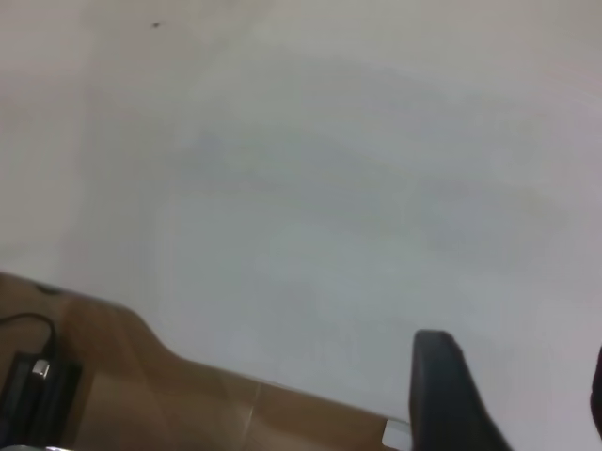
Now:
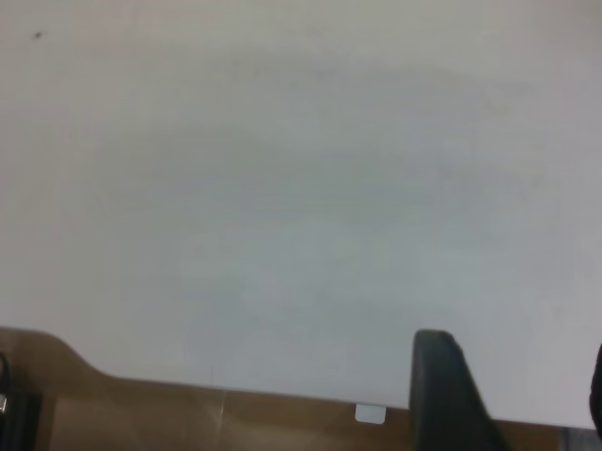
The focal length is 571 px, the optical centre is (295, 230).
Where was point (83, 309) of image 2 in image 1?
[164, 290]
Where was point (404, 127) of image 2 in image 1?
[499, 159]
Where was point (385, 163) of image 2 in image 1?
[474, 192]
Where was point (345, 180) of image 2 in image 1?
[432, 204]
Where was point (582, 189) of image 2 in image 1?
out of view
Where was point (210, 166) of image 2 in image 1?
[301, 171]
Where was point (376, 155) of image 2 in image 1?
[467, 183]
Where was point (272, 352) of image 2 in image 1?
[338, 361]
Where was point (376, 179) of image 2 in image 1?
[464, 207]
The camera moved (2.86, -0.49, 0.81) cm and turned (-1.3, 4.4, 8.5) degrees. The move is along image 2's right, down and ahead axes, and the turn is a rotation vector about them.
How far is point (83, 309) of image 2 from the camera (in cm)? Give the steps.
Same point in image 1: (164, 290)
Lens distortion: small
Corrected for the turn = (164, 290) rotated by (1.3, -4.4, -8.5) degrees = (127, 300)
Shift in x = 127 - 83 = 44 px
Pixels from centre = 127 - 295 = -168 px
Depth = (focal length * move right - pixels from centre * move ahead) / shift = (571 * 2.86 - (-168) * 0.81) / 44 = (1633.06 - (-136.08)) / 44 = 1769.14 / 44 = 40.2 cm
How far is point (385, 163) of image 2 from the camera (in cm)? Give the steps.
Same point in image 1: (474, 192)
Lens distortion: small
Corrected for the turn = (474, 192) rotated by (1.3, -4.4, -8.5) degrees = (419, 158)
Shift in x = 419 - 385 = 34 px
Pixels from centre = 419 - 295 = 124 px
Depth = (focal length * move right - pixels from centre * move ahead) / shift = (571 * 2.86 - 124 * 0.81) / 34 = (1633.06 - 100.44) / 34 = 1532.62 / 34 = 45.1 cm
